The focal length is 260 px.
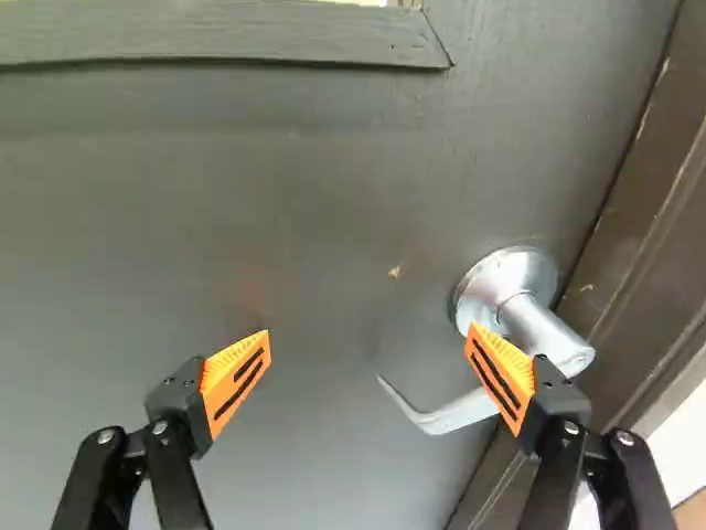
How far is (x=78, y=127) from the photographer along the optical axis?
0.113 m

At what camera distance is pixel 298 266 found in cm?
16.6

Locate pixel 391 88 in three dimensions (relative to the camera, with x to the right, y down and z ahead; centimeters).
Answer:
(1.4, -9.4, 13.1)

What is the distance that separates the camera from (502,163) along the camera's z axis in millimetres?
161

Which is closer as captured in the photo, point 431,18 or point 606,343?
point 431,18

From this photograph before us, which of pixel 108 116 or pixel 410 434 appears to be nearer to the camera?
pixel 108 116

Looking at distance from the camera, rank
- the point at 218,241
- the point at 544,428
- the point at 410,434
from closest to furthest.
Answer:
the point at 544,428 < the point at 218,241 < the point at 410,434

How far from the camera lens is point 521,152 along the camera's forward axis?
160mm

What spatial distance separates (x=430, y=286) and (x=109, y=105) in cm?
20.0

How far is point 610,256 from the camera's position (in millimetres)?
185

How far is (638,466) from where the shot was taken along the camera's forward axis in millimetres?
87

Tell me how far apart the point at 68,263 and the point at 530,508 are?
232 mm

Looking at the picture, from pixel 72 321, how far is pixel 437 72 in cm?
25.0

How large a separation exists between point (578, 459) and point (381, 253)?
0.132 metres

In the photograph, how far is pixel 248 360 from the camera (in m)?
0.156

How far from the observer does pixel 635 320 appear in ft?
0.582

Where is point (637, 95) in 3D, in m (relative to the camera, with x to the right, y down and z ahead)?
(0.171, -0.112, 0.156)

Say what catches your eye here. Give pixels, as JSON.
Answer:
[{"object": "lever", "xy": [457, 415]}]
